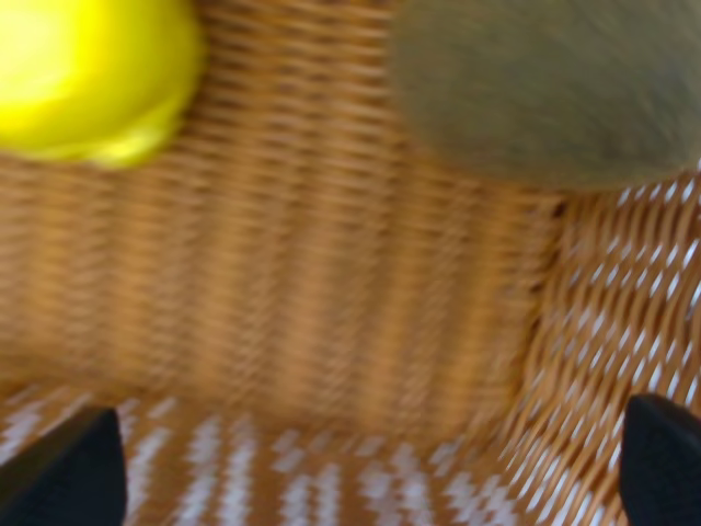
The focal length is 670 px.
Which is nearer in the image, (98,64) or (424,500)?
(98,64)

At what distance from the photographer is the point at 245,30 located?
21.0 cm

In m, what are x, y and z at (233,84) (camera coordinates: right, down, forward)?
(-0.038, -0.057, 0.212)

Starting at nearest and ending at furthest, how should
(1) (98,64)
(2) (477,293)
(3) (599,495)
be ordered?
(1) (98,64)
(3) (599,495)
(2) (477,293)

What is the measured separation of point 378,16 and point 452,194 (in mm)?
61

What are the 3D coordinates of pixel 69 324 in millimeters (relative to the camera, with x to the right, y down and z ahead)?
(-91, 19, 216)

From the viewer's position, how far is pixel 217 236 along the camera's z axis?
216 mm

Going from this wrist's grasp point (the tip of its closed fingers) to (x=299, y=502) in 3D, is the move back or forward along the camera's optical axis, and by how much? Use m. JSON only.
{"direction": "forward", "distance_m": 0.080}

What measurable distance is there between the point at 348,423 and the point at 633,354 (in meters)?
0.094

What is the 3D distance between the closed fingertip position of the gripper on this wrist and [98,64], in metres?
0.098

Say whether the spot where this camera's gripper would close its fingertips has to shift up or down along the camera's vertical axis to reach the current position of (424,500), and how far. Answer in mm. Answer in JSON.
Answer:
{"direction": "down", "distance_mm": 45}

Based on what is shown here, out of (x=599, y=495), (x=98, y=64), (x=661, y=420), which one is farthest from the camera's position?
(x=599, y=495)

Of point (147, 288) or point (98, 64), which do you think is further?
point (147, 288)

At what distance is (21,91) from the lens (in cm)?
14.6

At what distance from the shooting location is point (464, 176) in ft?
0.730

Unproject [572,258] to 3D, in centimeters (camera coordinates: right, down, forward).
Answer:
(7.4, -0.2, 22.5)

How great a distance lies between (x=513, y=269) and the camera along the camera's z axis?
0.227 meters

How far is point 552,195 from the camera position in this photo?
22.5cm

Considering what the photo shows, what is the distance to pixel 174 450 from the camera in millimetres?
206

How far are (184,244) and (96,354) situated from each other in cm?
4.6

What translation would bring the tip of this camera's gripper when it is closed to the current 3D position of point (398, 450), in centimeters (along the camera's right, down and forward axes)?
(1.3, 3.4, 11.0)

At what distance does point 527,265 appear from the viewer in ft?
0.746

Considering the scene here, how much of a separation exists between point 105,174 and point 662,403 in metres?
0.171

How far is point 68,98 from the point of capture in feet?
0.490

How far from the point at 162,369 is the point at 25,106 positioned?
0.101 m

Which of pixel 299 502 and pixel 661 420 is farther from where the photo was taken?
pixel 299 502

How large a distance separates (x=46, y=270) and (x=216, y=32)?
0.092m
